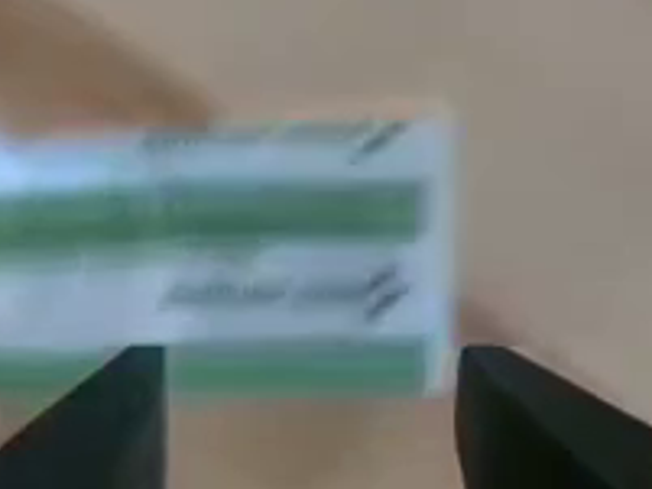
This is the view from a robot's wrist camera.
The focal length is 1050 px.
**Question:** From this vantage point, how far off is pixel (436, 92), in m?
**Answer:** I'd say 0.110m.

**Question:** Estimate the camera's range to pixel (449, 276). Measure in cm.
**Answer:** Pixel (449, 276) sits about 11.8cm away.

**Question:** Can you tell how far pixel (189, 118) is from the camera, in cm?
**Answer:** Maybe 11.2cm.

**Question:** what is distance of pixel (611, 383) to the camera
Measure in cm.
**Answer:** Roughly 12.3cm.

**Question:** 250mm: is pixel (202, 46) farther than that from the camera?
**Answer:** nope

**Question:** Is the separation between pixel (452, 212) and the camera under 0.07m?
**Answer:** nope

